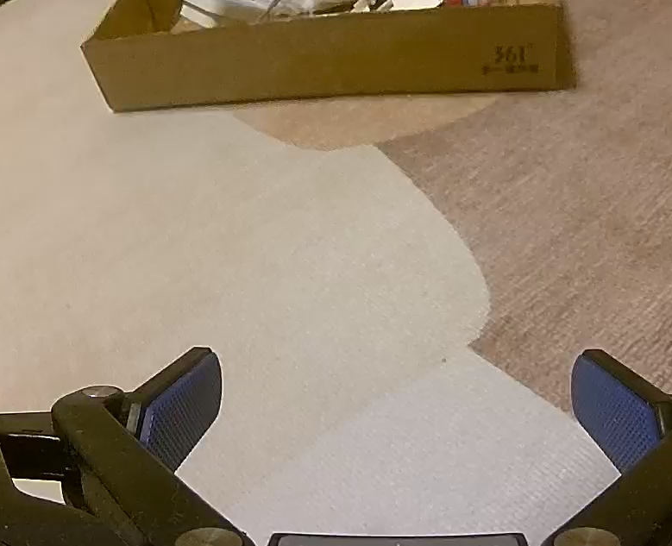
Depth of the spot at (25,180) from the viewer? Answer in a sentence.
The z-distance from the camera to the spot at (25,180) is 17.6 inches.
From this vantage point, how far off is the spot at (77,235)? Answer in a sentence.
Looking through the camera, the spot at (77,235) is about 15.7 inches away.
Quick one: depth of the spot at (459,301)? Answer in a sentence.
The camera's distance to the spot at (459,301) comes out to 12.3 inches.
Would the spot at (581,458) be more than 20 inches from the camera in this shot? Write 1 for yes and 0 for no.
0
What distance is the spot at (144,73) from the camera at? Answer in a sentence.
The camera's distance to the spot at (144,73) comes out to 17.2 inches.
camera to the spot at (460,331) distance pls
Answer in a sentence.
From where the picture was taken, the spot at (460,331) is about 11.9 inches away.
